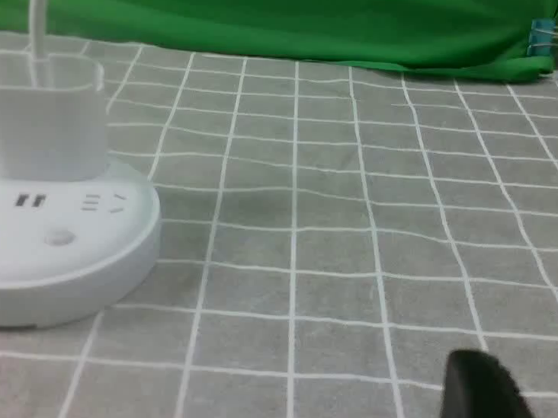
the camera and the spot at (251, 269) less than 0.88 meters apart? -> yes
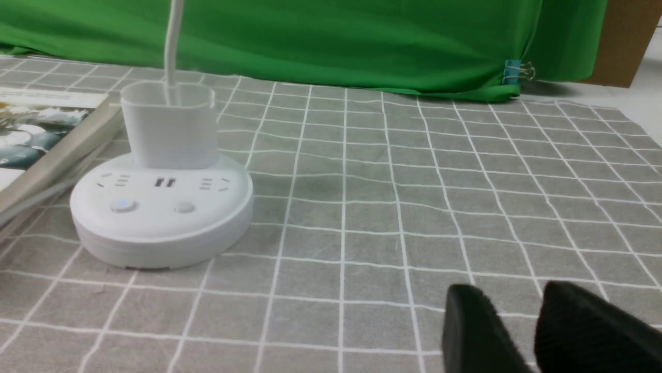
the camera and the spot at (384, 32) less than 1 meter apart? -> yes
